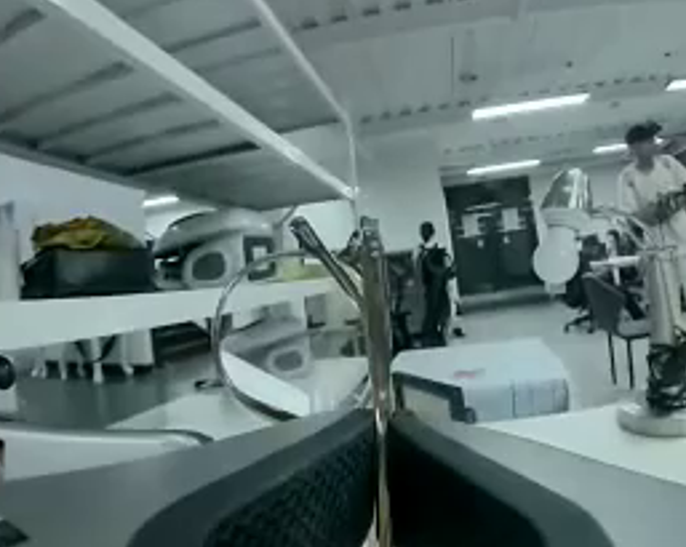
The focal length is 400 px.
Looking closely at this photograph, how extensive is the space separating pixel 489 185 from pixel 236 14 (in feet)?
12.497

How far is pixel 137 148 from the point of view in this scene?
1.058 metres

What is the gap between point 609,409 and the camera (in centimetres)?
55.0

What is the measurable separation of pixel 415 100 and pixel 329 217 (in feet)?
5.461

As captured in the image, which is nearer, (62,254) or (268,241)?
(62,254)

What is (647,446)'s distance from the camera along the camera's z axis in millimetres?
416

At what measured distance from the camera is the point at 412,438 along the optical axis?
4.02 inches

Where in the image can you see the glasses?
[375,318]

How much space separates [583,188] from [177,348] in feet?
14.089

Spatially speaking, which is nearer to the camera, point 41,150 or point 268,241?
point 41,150

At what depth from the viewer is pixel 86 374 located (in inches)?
139.85

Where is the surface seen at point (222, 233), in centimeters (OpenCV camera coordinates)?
(-37.1, -11.7, 122.5)

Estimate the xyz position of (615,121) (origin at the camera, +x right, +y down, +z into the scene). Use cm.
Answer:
(327.6, -176.2, 395.8)

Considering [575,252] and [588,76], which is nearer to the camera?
[575,252]

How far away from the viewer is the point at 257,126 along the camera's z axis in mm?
1048

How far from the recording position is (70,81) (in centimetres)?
65.5

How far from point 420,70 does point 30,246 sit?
347.4 centimetres

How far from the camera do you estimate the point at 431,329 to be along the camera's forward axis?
2.629 meters
